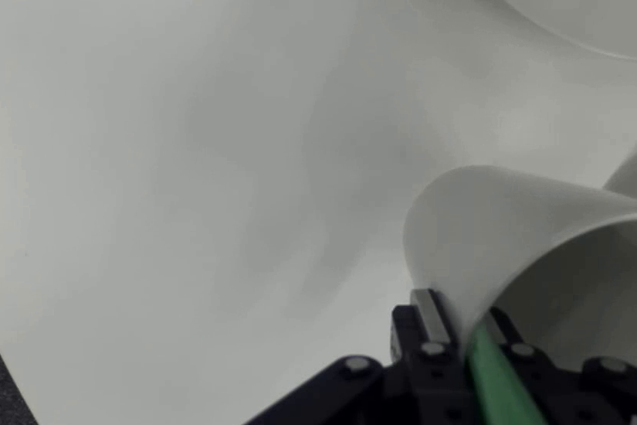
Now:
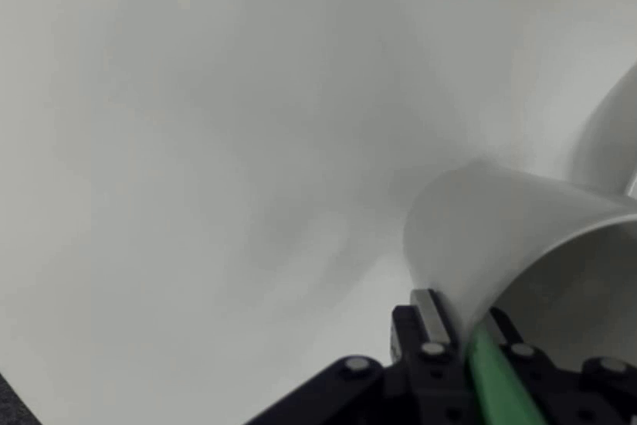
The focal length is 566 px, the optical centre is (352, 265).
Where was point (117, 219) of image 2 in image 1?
[171, 303]
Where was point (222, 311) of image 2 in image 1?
[262, 384]
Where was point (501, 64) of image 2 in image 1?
[508, 164]
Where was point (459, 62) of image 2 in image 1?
[472, 163]
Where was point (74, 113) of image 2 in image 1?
[140, 212]
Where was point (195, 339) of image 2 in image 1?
[236, 411]
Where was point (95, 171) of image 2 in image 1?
[154, 260]
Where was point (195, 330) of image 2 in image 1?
[236, 402]
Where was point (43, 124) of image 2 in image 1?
[112, 221]
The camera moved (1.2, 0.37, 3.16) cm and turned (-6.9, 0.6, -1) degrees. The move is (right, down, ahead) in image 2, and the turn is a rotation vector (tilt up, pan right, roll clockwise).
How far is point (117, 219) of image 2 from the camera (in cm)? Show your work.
In image 1: (171, 303)
Lens distortion: small
Corrected for the turn = (171, 303) rotated by (6.9, -0.6, 1) degrees = (164, 232)
Shift in x = 164 - 117 = 47 px
Pixels from centre = 164 - 352 = -188 px
Depth = (focal length × move right - pixels from centre × move ahead) / shift = (566 × 1.2 - (-188) × 3.16) / 47 = (679.2 - (-594.08)) / 47 = 1273.28 / 47 = 27.1 cm
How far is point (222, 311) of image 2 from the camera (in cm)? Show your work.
In image 1: (262, 384)
Lens distortion: small
Corrected for the turn = (262, 384) rotated by (6.9, -0.6, 1) degrees = (256, 313)
Shift in x = 256 - 222 = 34 px
Pixels from centre = 256 - 352 = -96 px
Depth = (focal length × move right - pixels from centre × move ahead) / shift = (566 × 1.2 - (-96) × 3.16) / 34 = (679.2 - (-303.36)) / 34 = 982.56 / 34 = 28.9 cm
